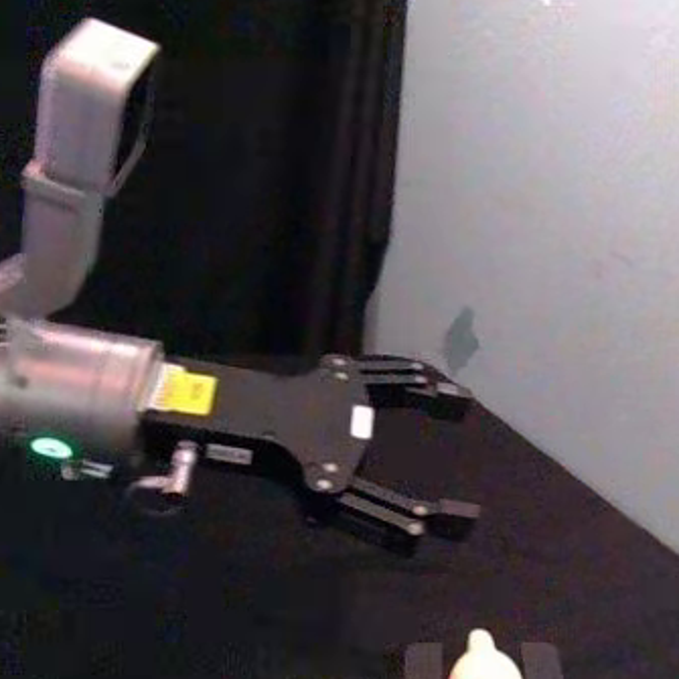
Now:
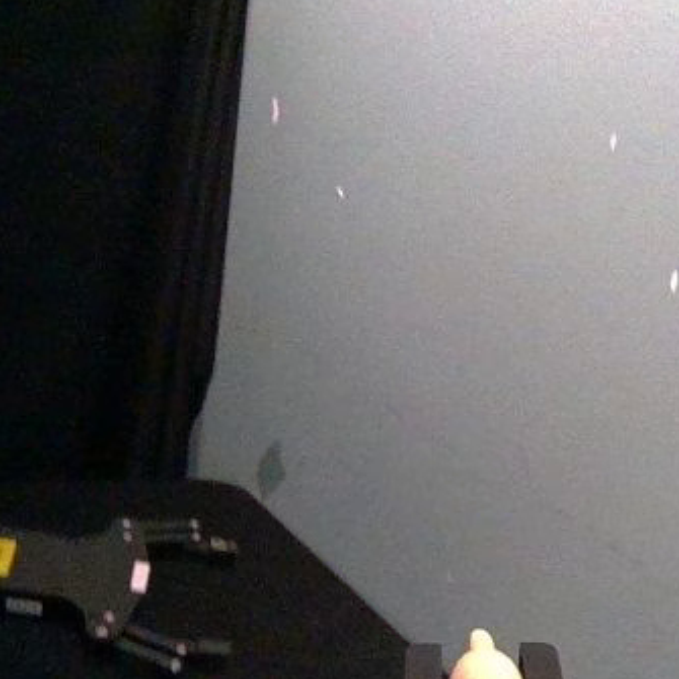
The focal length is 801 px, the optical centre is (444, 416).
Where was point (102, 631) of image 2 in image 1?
[324, 483]
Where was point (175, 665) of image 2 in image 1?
[414, 528]
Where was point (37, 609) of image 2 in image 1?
[245, 457]
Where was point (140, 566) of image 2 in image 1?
[361, 411]
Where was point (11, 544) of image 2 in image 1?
[209, 380]
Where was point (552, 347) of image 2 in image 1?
out of view
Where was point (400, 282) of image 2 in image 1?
[625, 94]
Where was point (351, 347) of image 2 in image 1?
[559, 186]
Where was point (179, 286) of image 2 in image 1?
[350, 145]
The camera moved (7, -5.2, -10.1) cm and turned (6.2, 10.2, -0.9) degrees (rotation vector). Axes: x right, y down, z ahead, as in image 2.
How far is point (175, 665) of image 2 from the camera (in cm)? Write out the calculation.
Same point in image 1: (414, 528)
Lens distortion: small
With the camera's turn undone = (414, 528) rotated by (-6.2, -10.2, 0.9) degrees = (264, 620)
Disparity in x = 264 - 175 = 89 px
Pixels from centre = 264 - 444 = -180 px
Depth = (focal length * move right - pixels from centre * move ahead) / disparity = (801 * 7 - (-180) * (-10.1)) / 89 = (5607 - 1818) / 89 = 3789 / 89 = 42.6 cm
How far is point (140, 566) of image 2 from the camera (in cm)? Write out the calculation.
Same point in image 1: (361, 411)
Lens distortion: small
With the camera's turn undone = (361, 411) rotated by (-6.2, -10.2, 0.9) degrees = (211, 497)
Disparity in x = 211 - 140 = 71 px
Pixels from centre = 211 - 444 = -233 px
Depth = (focal length * move right - pixels from centre * move ahead) / disparity = (801 * 7 - (-233) * (-10.1)) / 71 = (5607 - 2353.3) / 71 = 3253.7 / 71 = 45.8 cm
